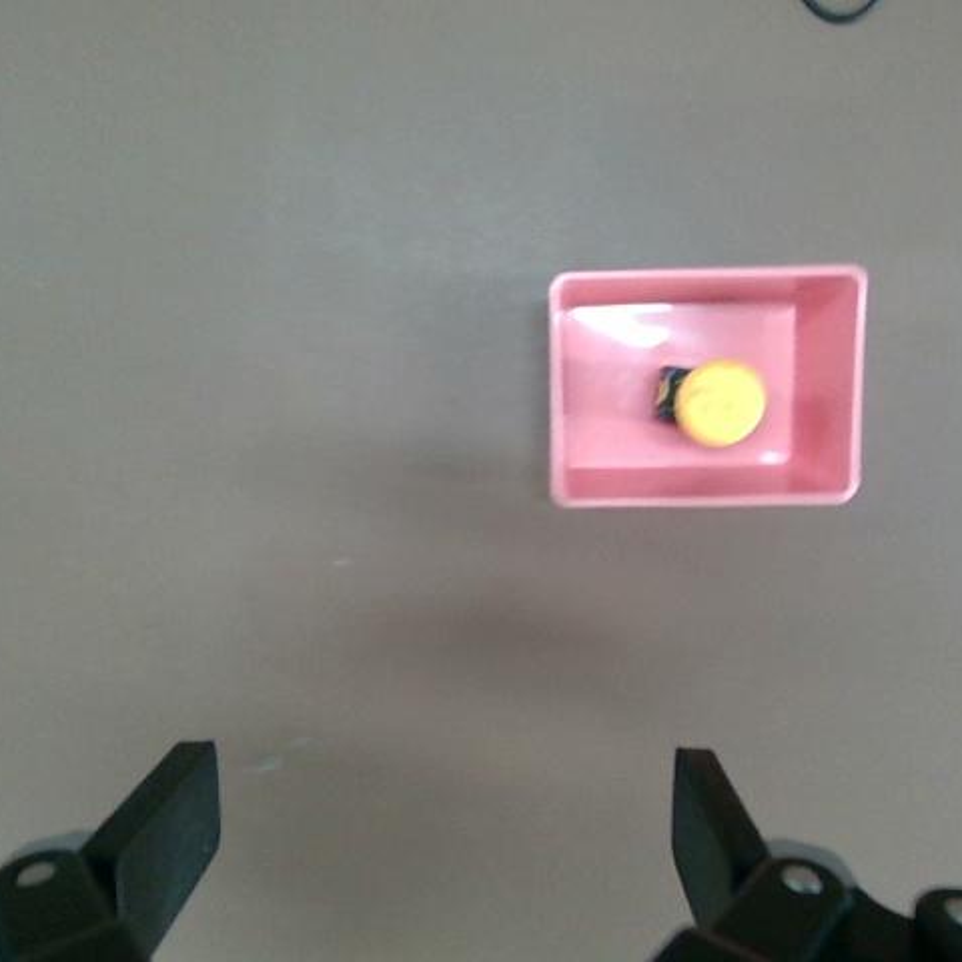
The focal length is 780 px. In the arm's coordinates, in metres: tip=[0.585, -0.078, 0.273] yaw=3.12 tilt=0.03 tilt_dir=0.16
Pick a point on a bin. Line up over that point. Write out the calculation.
Bin: at (700, 482)
Going straight down, the gripper lands at: (492, 528)
Error right in the picture ≈ 0.109 m
Error up in the picture ≈ 0.029 m
Picture right, in the arm's axes = (cos(yaw), sin(yaw)) = (cos(3.12), sin(3.12)) = (-1.000, 0.022)
Picture up, in the arm's axes = (-sin(yaw), cos(yaw)) = (-0.022, -1.000)
Move = error right * picture right + error up * picture up = 0.109 * (-1.000, 0.022) + 0.029 * (-0.022, -1.000) = (-0.110, -0.027) m
Goal = tip + move = (0.585, -0.078) + (-0.110, -0.027) = (0.475, -0.105) m
Distance to move = sqrt((-0.110)^2 + (-0.027)^2) = 0.113 m
Already lined up (within 0.02 m)? 0.113 >= 0.02, so no
